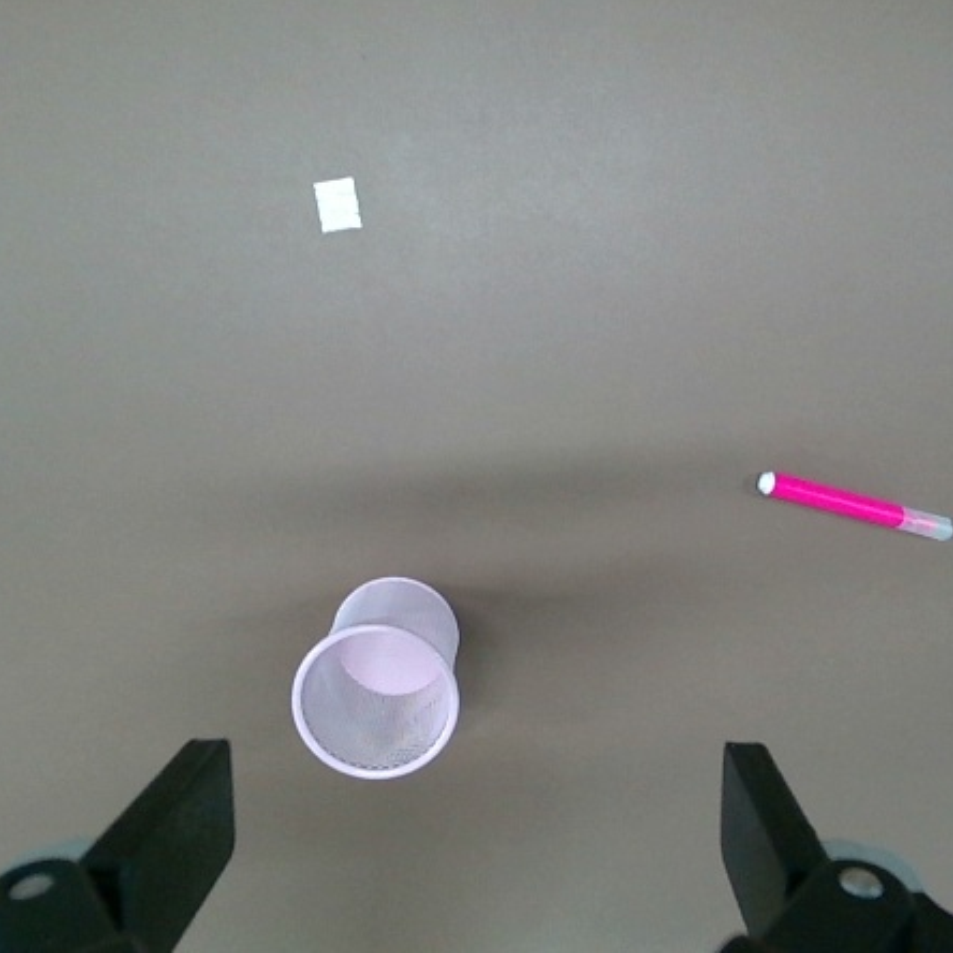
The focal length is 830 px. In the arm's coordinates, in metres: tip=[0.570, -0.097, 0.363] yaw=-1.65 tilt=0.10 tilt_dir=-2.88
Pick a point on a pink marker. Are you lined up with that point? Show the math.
Pink marker: at (775, 486)
Spot straight below the gripper: (495, 439)
Error right in the picture: about 0.177 m
Error up in the picture: about -0.033 m
Picture right, in the arm's axes = (cos(yaw), sin(yaw)) = (cos(-1.65), sin(-1.65)) = (-0.079, -0.997)
Picture up, in the arm's axes = (-sin(yaw), cos(yaw)) = (0.997, -0.079)
Move = error right * picture right + error up * picture up = 0.177 * (-0.079, -0.997) + (-0.033) * (0.997, -0.079) = (-0.047, -0.174) m
Goal = tip + move = (0.570, -0.097) + (-0.047, -0.174) = (0.523, -0.271) m
Length of the move = sqrt((-0.047)^2 + (-0.174)^2) = 0.180 m
Lined up (within 0.02 m)? 0.180 >= 0.02, so no
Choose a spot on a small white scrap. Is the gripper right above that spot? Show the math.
Small white scrap: at (338, 200)
Spot straight below the gripper: (495, 439)
Error right in the picture: about -0.090 m
Error up in the picture: about 0.148 m
Picture right, in the arm's axes = (cos(yaw), sin(yaw)) = (cos(-1.65), sin(-1.65)) = (-0.079, -0.997)
Picture up, in the arm's axes = (-sin(yaw), cos(yaw)) = (0.997, -0.079)
Move = error right * picture right + error up * picture up = -0.090 * (-0.079, -0.997) + 0.148 * (0.997, -0.079) = (0.155, 0.078) m
Goal = tip + move = (0.570, -0.097) + (0.155, 0.078) = (0.725, -0.019) m
Length of the move = sqrt(0.155^2 + 0.078^2) = 0.174 m
Lined up (within 0.02 m)? 0.174 >= 0.02, so no
